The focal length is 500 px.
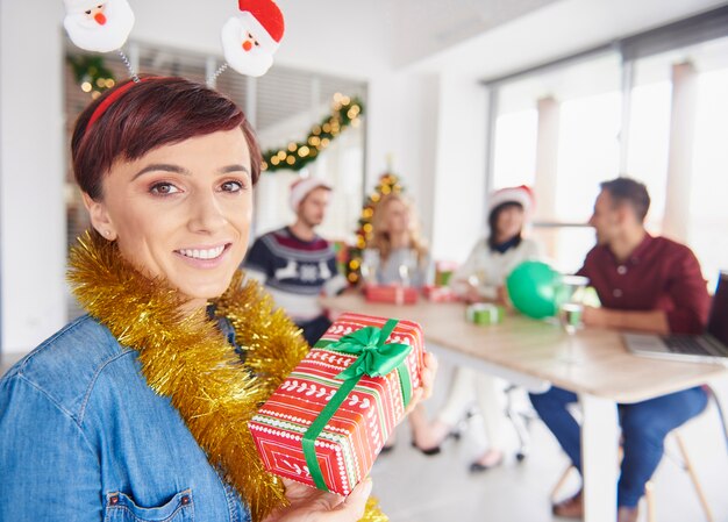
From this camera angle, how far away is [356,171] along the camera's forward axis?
18.7 feet

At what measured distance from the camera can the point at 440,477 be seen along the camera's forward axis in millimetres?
2459

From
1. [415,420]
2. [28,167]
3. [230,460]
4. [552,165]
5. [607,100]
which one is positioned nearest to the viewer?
[230,460]

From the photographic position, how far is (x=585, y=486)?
4.90ft

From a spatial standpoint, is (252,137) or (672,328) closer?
(252,137)

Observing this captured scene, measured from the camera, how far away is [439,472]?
2506 mm

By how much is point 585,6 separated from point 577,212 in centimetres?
209

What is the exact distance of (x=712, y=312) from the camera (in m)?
1.92

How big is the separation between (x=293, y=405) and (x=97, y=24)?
60 centimetres

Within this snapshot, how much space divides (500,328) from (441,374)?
37.3 inches

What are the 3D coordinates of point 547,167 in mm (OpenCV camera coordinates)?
(2125, -1080, 5848)

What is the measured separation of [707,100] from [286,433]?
4.68 metres

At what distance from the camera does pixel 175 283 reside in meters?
0.74

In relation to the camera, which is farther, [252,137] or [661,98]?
[661,98]

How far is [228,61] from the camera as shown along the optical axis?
0.81 metres

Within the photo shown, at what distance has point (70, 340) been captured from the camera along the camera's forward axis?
65 centimetres

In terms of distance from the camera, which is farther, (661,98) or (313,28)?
(313,28)

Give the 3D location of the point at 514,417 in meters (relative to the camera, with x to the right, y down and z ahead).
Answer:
(0.90, 0.93, 3.00)

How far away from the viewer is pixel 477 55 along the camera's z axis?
5090mm

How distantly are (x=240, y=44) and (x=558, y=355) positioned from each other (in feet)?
4.57

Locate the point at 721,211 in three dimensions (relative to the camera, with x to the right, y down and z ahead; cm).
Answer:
(285, -40, 402)

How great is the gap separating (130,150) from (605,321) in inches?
78.8

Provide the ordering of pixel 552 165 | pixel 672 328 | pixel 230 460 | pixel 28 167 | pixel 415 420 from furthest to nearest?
pixel 552 165 → pixel 28 167 → pixel 415 420 → pixel 672 328 → pixel 230 460
